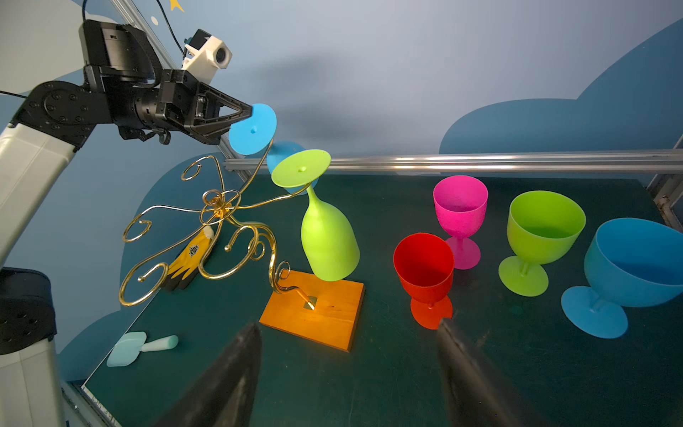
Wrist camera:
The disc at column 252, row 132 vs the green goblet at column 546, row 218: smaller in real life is the disc.
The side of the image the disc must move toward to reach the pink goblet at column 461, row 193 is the right.
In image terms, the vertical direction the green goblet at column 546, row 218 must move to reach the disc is up.
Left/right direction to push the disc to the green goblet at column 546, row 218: right.
